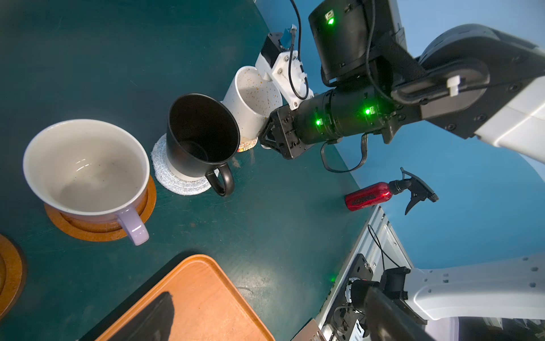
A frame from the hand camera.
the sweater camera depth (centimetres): Not found.
real distance point (x=141, y=154) to the brown wooden coaster at (x=74, y=227) (centimetres): 11.5
estimated depth of point (x=114, y=273) (centimetres): 23.2
point (x=327, y=290) camera depth (centimetres): 41.8
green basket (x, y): Not in view.
red spray bottle in view: Yes.
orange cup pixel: Can't see any orange cup.
